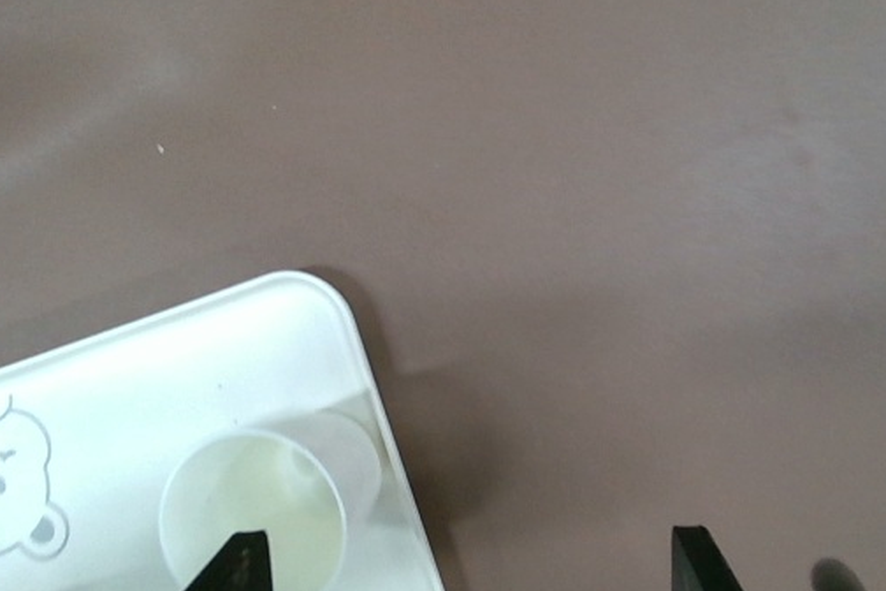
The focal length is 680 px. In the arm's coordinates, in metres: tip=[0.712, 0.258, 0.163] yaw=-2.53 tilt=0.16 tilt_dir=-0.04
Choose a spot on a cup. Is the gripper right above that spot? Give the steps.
Cup: at (220, 495)
Where the gripper would land: (536, 406)
Error right in the image ≈ -0.149 m
Error up in the image ≈ -0.038 m
Image right, in the arm's axes = (cos(yaw), sin(yaw)) = (cos(-2.53), sin(-2.53)) = (-0.819, -0.574)
Image up, in the arm's axes = (-sin(yaw), cos(yaw)) = (0.574, -0.819)
Move = error right × image right + error up × image up = -0.149 × (-0.819, -0.574) + (-0.038) × (0.574, -0.819) = (0.100, 0.117) m
Target = tip + move = (0.712, 0.258) + (0.100, 0.117) = (0.812, 0.375) m
Distance to move = √(0.100² + 0.117²) = 0.154 m
Lined up (within 0.02 m)? 0.154 ≥ 0.02, so no
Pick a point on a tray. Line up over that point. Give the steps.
Tray: at (76, 433)
Where the gripper would land: (536, 406)
Error right in the image ≈ -0.243 m
Error up in the image ≈ -0.015 m
Image right, in the arm's axes = (cos(yaw), sin(yaw)) = (cos(-2.53), sin(-2.53)) = (-0.819, -0.574)
Image up, in the arm's axes = (-sin(yaw), cos(yaw)) = (0.574, -0.819)
Move = error right × image right + error up × image up = -0.243 × (-0.819, -0.574) + (-0.015) × (0.574, -0.819) = (0.190, 0.152) m
Target = tip + move = (0.712, 0.258) + (0.190, 0.152) = (0.902, 0.410) m
Distance to move = √(0.190² + 0.152²) = 0.243 m
Lined up before moving (within 0.02 m)? 0.243 ≥ 0.02, so no
